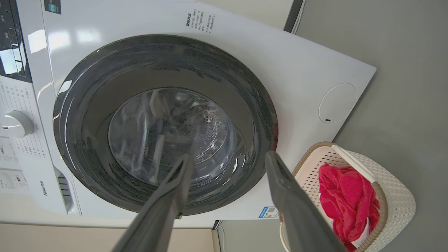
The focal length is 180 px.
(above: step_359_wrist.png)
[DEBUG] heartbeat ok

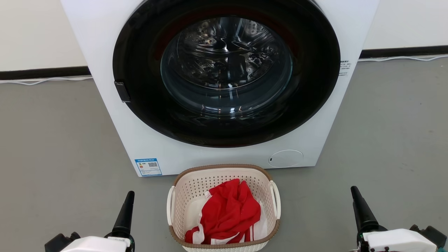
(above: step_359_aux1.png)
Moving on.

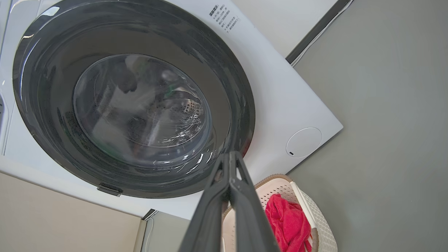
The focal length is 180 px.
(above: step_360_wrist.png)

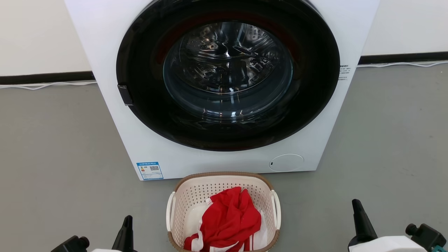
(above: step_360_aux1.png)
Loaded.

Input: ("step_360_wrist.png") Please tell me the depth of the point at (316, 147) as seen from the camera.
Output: Around 54.8 centimetres.
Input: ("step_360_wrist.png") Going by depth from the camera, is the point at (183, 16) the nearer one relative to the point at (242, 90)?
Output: yes
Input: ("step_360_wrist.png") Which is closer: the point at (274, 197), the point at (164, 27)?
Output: It's the point at (164, 27).
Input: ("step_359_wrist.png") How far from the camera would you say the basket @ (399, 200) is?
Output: Somewhere near 29.8 centimetres.
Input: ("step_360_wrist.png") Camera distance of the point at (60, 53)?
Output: 32.6 centimetres or so.
